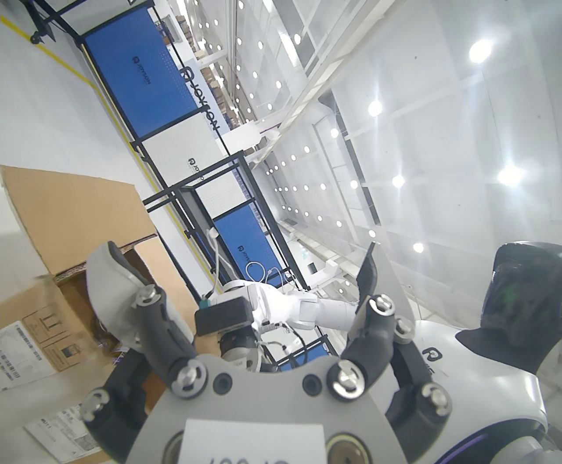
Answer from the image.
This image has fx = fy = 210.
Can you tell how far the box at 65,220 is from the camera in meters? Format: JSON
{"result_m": 0.24}
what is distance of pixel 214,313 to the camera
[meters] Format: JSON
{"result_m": 0.25}
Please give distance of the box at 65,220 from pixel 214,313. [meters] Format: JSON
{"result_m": 0.21}
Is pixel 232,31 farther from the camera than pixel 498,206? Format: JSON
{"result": true}
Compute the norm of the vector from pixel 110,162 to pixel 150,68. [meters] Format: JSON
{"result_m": 1.60}
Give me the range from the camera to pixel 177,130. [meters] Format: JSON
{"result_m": 2.86}
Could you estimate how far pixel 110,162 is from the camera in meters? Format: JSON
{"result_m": 2.04}
